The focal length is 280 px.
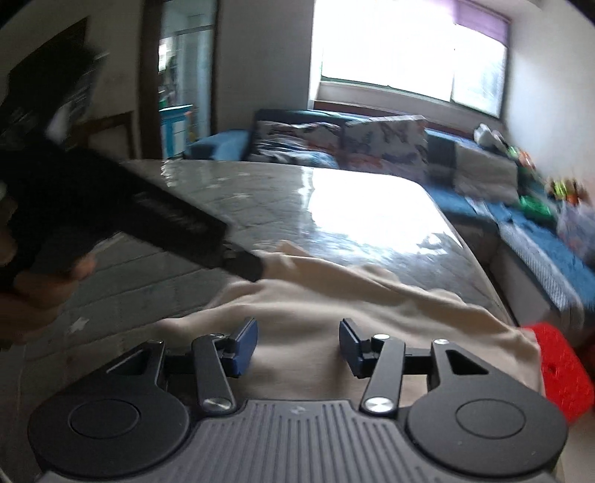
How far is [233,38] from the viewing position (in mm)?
1644

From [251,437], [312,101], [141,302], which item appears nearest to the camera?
[251,437]

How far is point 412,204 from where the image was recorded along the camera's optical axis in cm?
45.8

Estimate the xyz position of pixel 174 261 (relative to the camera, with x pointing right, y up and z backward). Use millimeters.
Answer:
(-133, -4, -274)

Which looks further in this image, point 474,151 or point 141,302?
point 474,151

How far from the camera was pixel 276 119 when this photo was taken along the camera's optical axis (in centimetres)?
191.2

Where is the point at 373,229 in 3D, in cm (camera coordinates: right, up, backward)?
(10.2, 3.8, -36.4)

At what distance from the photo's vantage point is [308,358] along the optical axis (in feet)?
0.499

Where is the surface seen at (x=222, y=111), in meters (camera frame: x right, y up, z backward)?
(-0.633, 1.224, -2.014)

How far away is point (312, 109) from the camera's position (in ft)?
6.890

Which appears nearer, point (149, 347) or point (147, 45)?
point (149, 347)

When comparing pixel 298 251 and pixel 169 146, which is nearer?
pixel 298 251

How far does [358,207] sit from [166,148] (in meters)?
3.287

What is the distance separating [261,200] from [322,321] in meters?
0.289

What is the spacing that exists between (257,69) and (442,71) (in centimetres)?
187.9

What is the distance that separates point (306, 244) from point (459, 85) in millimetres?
3027

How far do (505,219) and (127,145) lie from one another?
10.644 ft

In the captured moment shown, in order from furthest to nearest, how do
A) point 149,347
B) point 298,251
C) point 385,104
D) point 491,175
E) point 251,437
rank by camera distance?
1. point 385,104
2. point 491,175
3. point 298,251
4. point 149,347
5. point 251,437

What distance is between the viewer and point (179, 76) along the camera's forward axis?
3.266 metres

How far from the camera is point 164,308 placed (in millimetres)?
215

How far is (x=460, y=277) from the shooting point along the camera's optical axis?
0.920 feet

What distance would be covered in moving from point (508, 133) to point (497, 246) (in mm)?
1753

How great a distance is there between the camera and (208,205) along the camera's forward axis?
0.400 metres
